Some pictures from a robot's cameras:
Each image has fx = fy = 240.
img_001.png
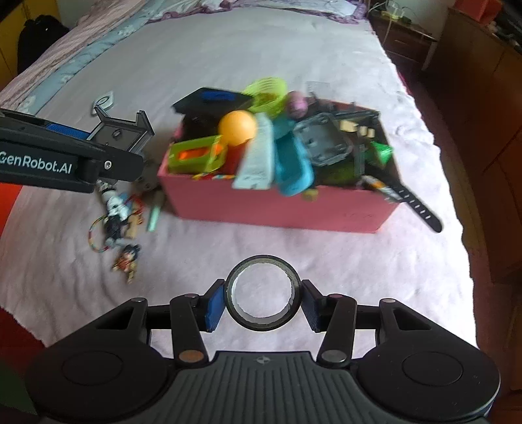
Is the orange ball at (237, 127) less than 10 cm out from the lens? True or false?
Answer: false
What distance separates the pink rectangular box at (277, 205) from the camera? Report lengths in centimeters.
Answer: 27.1
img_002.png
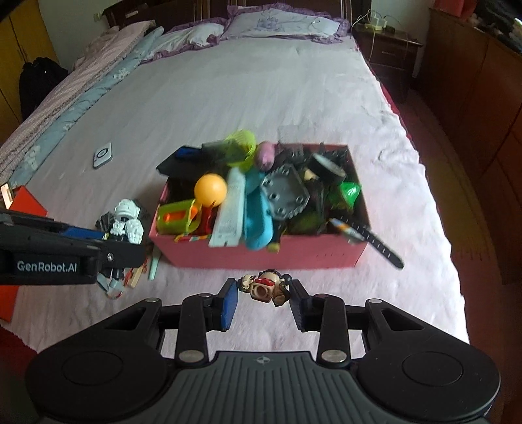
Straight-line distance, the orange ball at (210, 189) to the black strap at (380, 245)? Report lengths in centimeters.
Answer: 19.5
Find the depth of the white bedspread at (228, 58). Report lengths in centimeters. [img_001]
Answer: 55.8
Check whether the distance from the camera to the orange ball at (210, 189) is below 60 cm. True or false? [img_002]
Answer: true
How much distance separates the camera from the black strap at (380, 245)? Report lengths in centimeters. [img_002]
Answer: 22.6
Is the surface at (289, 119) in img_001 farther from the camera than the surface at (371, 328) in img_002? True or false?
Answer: true
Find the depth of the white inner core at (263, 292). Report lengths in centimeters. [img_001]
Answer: 27.5
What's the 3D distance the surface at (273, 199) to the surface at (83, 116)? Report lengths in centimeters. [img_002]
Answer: 111.2
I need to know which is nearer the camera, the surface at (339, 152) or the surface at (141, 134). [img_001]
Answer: surface at (141, 134)
